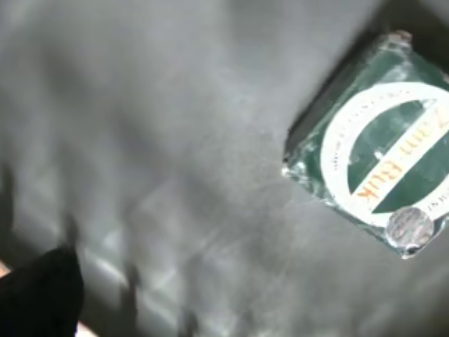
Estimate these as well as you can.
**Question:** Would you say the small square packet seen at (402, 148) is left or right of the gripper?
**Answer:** Going by the photo, right.

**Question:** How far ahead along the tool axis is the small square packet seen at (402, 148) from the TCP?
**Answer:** Roughly 6.5 cm.

